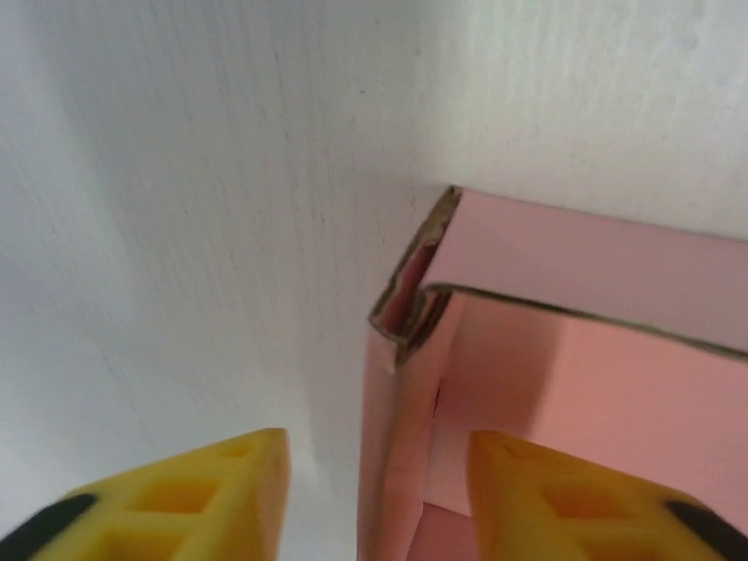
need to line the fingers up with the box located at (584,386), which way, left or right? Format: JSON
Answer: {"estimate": "right"}
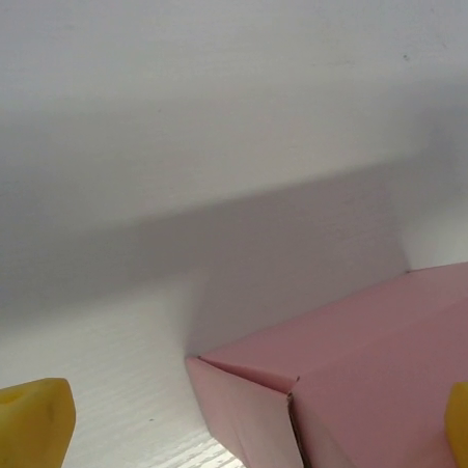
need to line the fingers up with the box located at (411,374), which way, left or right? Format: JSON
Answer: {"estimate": "right"}
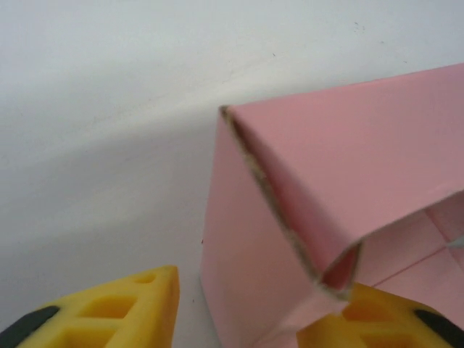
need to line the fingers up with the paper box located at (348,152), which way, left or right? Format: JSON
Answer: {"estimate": "right"}
